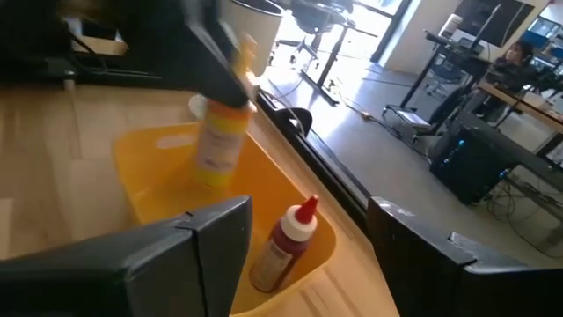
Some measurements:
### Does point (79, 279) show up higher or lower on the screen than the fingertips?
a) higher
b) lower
b

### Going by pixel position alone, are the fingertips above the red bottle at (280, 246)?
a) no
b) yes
b

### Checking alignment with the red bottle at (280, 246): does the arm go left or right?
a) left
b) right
a

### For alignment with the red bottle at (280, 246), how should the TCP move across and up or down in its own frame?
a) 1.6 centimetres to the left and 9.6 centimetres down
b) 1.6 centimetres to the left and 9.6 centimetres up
a

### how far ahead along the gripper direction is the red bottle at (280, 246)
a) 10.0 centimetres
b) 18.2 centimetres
a

